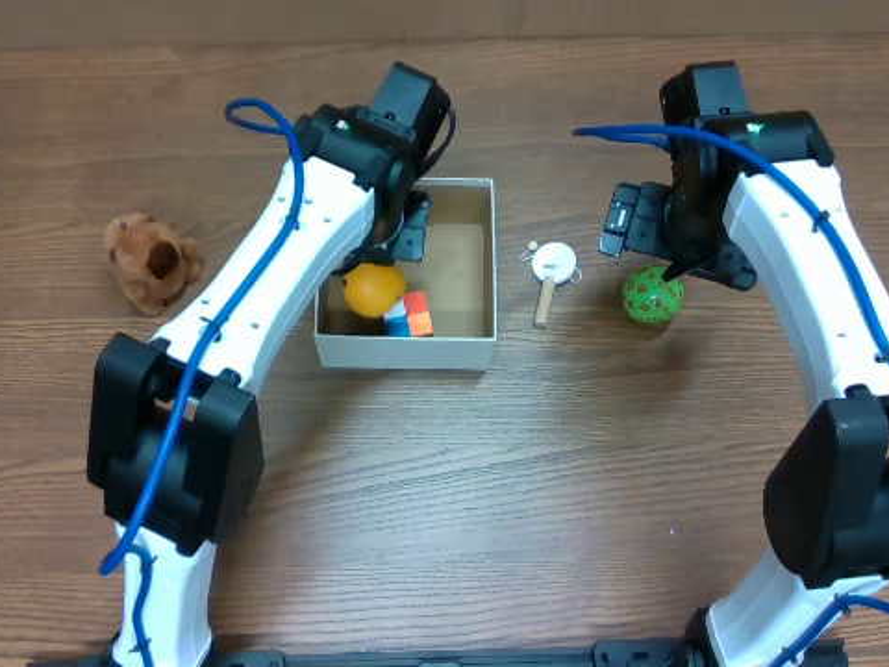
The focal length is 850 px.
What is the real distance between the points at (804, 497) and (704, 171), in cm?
23.1
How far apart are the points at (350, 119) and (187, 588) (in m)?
0.348
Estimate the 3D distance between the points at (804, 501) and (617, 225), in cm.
35.7
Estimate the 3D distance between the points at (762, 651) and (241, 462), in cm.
41.2
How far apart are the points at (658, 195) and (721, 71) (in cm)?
13.7
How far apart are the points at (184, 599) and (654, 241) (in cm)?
48.9
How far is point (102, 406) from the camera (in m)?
0.487
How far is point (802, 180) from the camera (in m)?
0.547
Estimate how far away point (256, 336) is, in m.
0.496
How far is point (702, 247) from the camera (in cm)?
71.0
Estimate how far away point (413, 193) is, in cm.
76.9
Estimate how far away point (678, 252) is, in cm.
73.7
